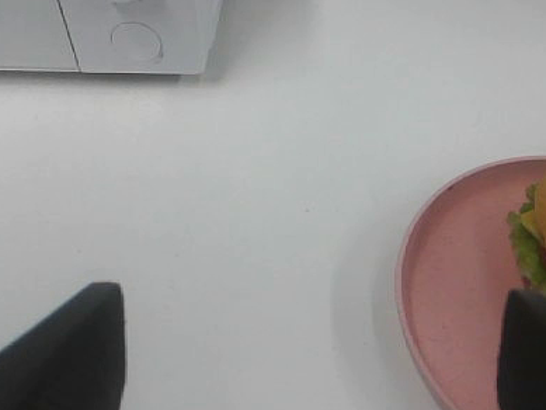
What is the distance between the camera and the point at (x=525, y=96)? In centimeters, please. Round it. 49 cm
The point at (x=35, y=155) is how far from the point at (x=3, y=113)? In centimeters, please. Round it. 5 cm
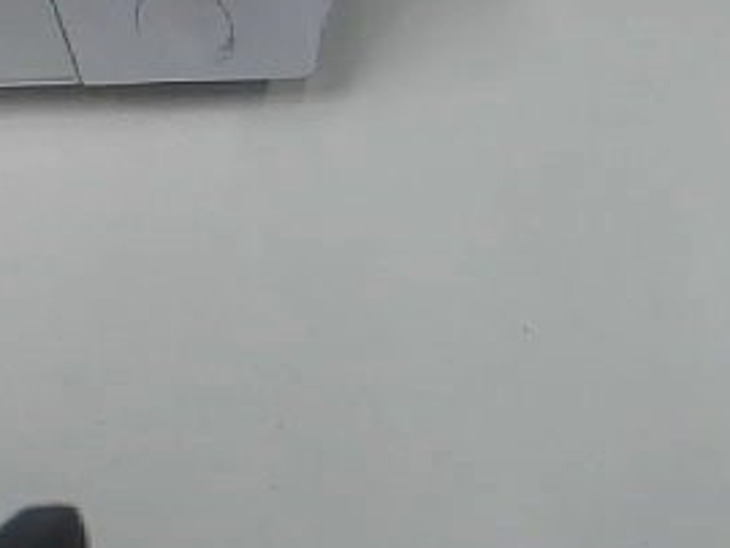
What is the distance between the camera and the point at (x=166, y=99)? In centimeters, please. Round it. 55 cm
The point at (x=318, y=321) is how far from the point at (x=166, y=99)? In centimeters, please. Round it. 13 cm
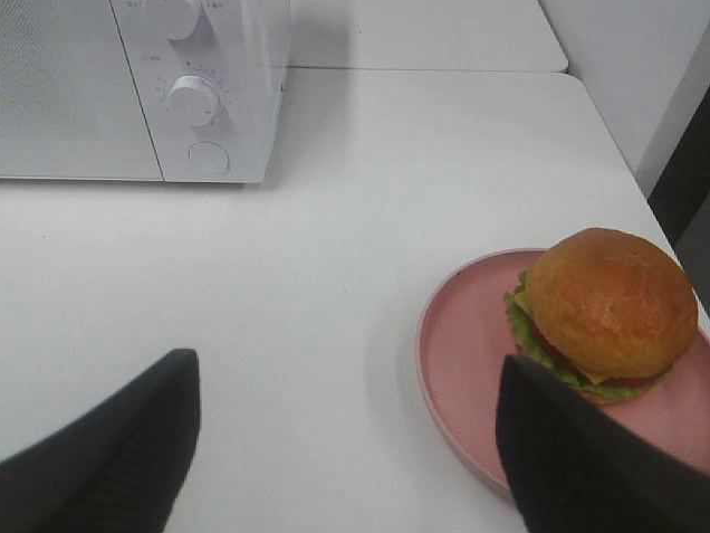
What is the distance between the camera and the point at (x=53, y=390)? In centimeters, please. Round it. 38 cm
The point at (x=147, y=65) is how far from the point at (x=462, y=136)? In centimeters, please. Round it. 30 cm
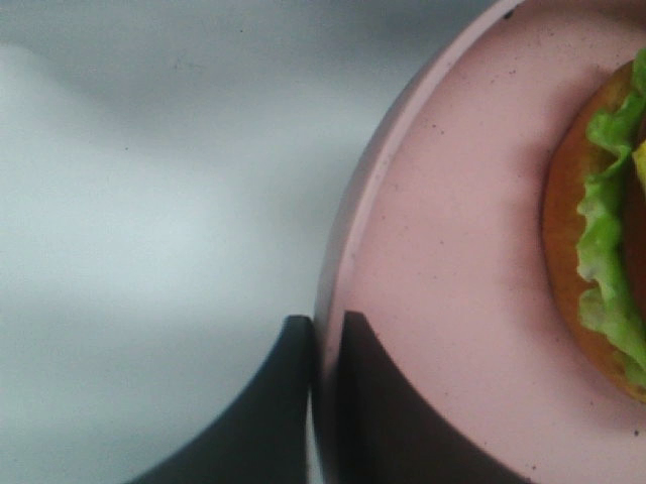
What is the distance between the camera and the point at (x=595, y=49)? In centimeters, please. Round it. 15 cm
The point at (x=595, y=49) is how far from the point at (x=291, y=121)? In centimeters, please. Round it. 16 cm
